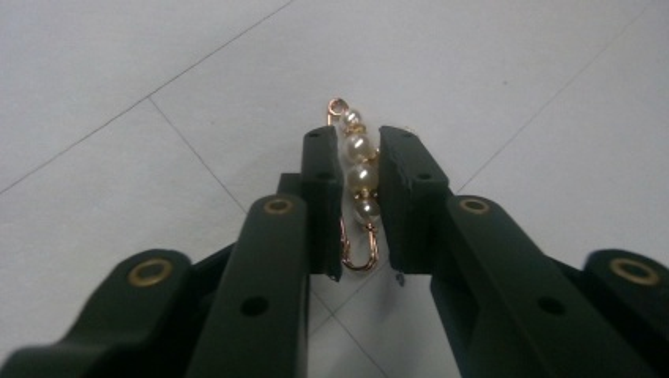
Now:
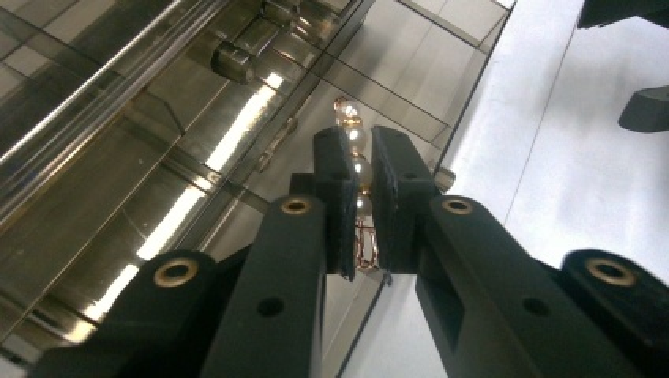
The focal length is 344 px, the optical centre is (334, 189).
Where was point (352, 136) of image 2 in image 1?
moved
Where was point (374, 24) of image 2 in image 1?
out of view
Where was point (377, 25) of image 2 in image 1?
out of view
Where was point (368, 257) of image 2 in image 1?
moved
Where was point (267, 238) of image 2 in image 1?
on the gripper
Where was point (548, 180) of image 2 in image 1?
out of view
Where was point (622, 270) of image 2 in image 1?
on the gripper
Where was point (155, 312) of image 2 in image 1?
on the gripper
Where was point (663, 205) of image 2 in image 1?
out of view
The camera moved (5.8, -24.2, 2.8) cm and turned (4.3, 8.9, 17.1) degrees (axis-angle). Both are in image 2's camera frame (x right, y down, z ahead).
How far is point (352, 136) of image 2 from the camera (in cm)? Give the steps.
Match in image 1: it moved, so can't triangulate
Estimated depth ≈ 10.7 cm
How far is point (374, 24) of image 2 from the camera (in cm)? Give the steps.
Match in image 1: out of view, so can't triangulate
Estimated depth ≈ 23.1 cm
